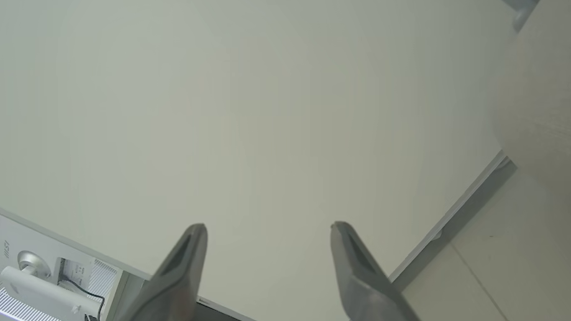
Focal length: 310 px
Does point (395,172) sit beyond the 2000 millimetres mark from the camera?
No.
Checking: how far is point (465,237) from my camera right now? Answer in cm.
75.3 centimetres.
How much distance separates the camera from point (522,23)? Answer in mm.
608 millimetres.
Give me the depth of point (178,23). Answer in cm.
61.6 centimetres.
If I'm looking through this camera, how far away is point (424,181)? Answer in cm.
72.5 centimetres.
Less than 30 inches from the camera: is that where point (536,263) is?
Yes.
